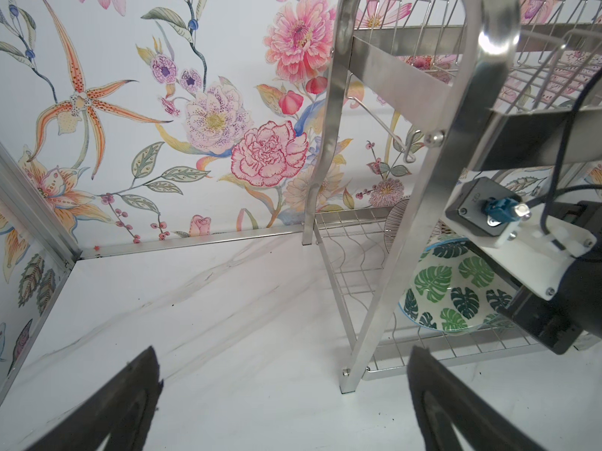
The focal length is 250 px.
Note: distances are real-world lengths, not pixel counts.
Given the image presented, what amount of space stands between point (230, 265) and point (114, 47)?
37.5 cm

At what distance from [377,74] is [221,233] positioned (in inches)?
18.48

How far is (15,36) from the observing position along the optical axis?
0.304 metres

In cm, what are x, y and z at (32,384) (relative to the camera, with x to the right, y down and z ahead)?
(-38.2, 21.2, 33.9)

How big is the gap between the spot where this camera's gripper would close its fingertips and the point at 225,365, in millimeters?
336

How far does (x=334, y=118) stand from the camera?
12.48 inches

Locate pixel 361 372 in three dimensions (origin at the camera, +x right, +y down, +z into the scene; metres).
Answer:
(0.072, 0.168, 0.319)

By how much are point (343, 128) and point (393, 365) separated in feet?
1.307

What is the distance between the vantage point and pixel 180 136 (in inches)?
17.31

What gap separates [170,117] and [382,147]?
0.424m

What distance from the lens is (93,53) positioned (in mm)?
337

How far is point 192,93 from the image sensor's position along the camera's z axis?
1.318ft

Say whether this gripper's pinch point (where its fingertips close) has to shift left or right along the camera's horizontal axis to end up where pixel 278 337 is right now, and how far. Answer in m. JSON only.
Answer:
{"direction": "left", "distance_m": 0.031}

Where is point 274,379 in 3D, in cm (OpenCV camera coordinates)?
(-4.0, 20.8, 37.0)

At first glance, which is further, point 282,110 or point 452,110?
point 282,110

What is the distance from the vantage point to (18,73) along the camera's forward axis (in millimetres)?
327

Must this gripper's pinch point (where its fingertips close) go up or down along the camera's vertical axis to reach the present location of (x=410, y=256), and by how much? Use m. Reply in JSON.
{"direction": "up", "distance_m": 0.028}

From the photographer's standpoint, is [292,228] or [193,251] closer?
[193,251]

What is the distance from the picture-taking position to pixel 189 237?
0.576 m

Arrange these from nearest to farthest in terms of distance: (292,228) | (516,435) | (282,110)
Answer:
(516,435) < (282,110) < (292,228)

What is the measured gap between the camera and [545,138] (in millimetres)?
136

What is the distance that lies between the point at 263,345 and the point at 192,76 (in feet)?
1.363

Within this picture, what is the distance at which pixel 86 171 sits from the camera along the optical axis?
433 millimetres

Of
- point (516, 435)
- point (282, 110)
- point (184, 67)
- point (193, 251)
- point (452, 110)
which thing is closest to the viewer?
point (516, 435)

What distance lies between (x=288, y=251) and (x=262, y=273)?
0.075 meters

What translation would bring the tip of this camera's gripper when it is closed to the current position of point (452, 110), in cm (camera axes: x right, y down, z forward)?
(8.0, -10.1, 3.2)

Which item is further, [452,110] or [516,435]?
[452,110]
